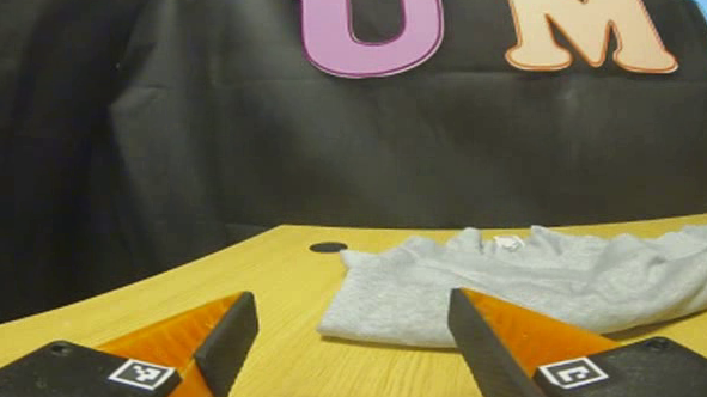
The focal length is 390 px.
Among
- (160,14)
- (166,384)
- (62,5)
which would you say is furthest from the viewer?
(160,14)

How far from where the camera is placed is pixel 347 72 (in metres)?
0.636

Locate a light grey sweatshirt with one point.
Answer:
(562, 279)

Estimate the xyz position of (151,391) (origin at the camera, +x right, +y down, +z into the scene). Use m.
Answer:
(-0.045, 0.052, 0.068)

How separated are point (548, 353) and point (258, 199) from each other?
677 millimetres

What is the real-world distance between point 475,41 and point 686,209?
0.548m

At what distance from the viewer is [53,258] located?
23.03 inches

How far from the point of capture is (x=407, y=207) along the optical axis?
2.177 ft

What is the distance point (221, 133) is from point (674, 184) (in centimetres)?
89.5

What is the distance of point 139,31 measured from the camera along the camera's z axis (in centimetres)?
68.2

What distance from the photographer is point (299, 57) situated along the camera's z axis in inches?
26.01

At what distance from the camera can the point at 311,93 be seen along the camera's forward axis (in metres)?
0.663

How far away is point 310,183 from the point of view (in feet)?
2.272

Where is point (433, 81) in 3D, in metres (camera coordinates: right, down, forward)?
(0.139, -0.227, 0.620)

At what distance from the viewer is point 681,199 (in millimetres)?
523

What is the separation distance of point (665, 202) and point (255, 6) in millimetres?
917

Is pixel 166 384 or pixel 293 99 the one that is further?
pixel 293 99

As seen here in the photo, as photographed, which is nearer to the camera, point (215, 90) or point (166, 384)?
point (166, 384)
